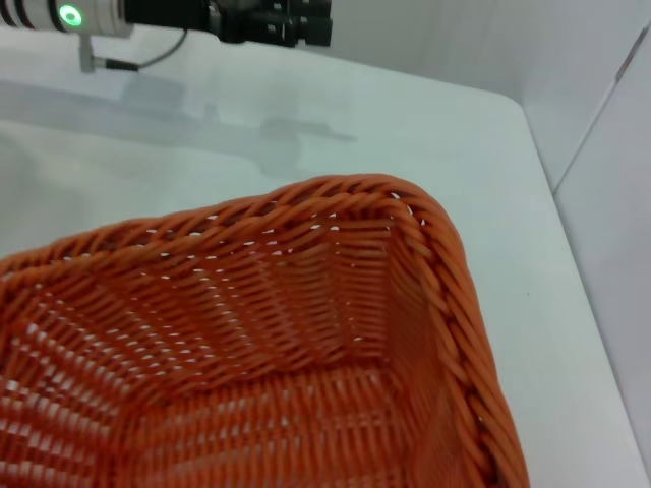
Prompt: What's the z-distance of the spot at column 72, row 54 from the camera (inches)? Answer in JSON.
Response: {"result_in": 25.2}

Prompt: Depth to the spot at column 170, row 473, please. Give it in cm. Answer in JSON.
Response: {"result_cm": 35.0}

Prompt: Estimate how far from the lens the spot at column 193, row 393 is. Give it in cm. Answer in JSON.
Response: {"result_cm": 38.7}

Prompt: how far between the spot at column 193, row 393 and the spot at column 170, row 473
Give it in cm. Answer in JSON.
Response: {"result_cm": 5.2}

